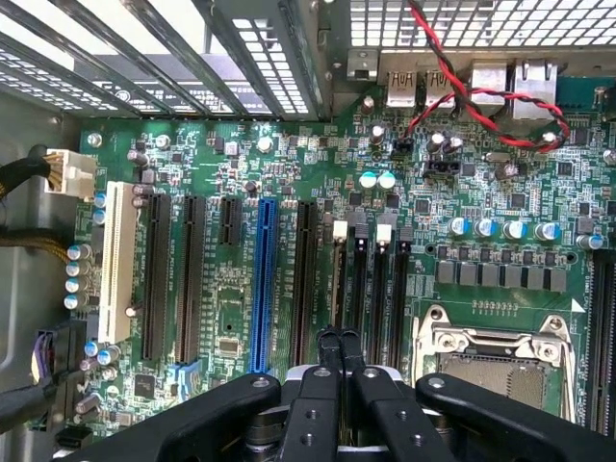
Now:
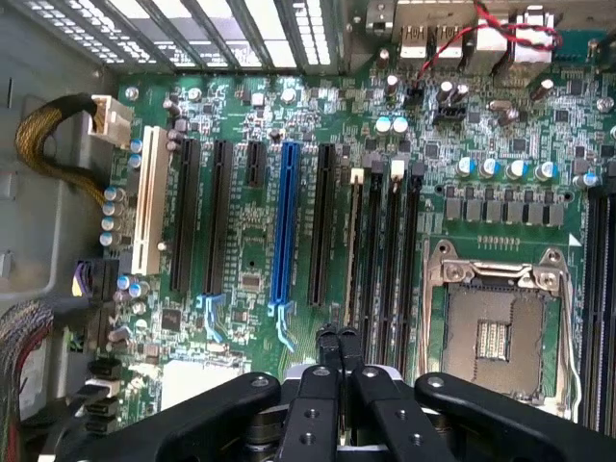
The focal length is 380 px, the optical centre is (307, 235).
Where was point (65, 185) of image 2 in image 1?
[22, 249]
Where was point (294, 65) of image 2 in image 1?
[269, 112]
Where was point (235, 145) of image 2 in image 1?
[208, 199]
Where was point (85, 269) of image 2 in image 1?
[46, 341]
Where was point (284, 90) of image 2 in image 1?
[260, 138]
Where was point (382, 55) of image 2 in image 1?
[366, 102]
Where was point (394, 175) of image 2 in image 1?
[380, 240]
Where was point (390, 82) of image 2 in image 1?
[375, 133]
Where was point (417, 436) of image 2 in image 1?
on the gripper
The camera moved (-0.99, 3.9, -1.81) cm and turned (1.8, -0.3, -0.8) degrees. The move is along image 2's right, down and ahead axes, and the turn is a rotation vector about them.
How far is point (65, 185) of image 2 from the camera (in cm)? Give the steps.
In image 1: (22, 249)
Lens distortion: small
With the camera's turn undone = (22, 249) rotated by (-1.8, 0.3, 0.8) degrees = (24, 257)
Disparity in y = 257 − 185 = 72 px
Pixels from centre = 257 − 235 = 22 px
Depth = (focal length × move down − pixels from centre × move ahead) ÷ disparity = (380 × 3.9 − 22 × (-1.81)) ÷ 72 = (1482 − (-39.82)) ÷ 72 = 1521.82 ÷ 72 = 21.1 cm
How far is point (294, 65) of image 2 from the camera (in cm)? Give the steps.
In image 1: (269, 112)
Lens distortion: small
With the camera's turn undone = (269, 112) rotated by (-1.8, 0.3, 0.8) degrees = (273, 125)
Disparity in y = 125 − 65 = 60 px
Pixels from centre = 125 − 235 = -110 px
Depth = (focal length × move down − pixels from centre × move ahead) ÷ disparity = (380 × 3.9 − (-110) × (-1.81)) ÷ 60 = (1482 − 199.1) ÷ 60 = 1282.9 ÷ 60 = 21.4 cm
